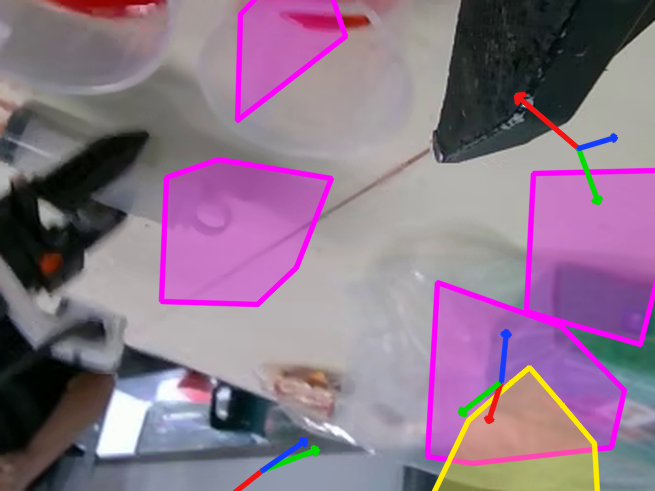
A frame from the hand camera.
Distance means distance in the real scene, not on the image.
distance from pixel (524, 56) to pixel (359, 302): 47.8 cm
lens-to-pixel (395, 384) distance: 52.1 cm
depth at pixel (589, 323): 42.1 cm
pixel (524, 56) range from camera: 7.1 cm
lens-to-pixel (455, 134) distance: 9.3 cm
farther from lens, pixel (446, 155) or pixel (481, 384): Pixel (481, 384)
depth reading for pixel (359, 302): 54.5 cm
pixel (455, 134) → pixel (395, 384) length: 44.7 cm
